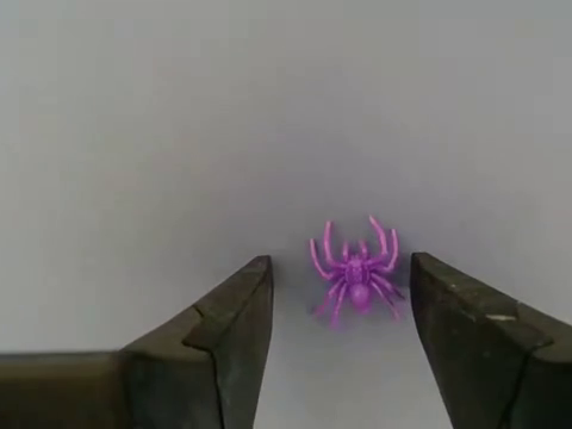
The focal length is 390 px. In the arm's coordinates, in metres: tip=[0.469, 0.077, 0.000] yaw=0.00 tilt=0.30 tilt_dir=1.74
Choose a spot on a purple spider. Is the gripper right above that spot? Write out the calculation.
Purple spider: at (354, 273)
Where the gripper would land: (341, 279)
Gap right in the picture ≈ 0.004 m
Gap up in the picture ≈ 0.002 m
Picture right, in the arm's axes = (cos(yaw), sin(yaw)) = (cos(0.00), sin(0.00)) = (1.000, 0.000)
Picture up, in the arm's axes = (-sin(yaw), cos(yaw)) = (0.000, 1.000)
Move = gap right × picture right + gap up × picture up = 0.004 × (1.000, 0.000) + 0.002 × (0.000, 1.000) = (0.004, 0.002) m
Goal = tip + move = (0.469, 0.077) + (0.004, 0.002) = (0.473, 0.079) m
Distance to move = √(0.004² + 0.002²) = 0.004 m
Lined up (within 0.02 m)? 0.004 < 0.02, so yes
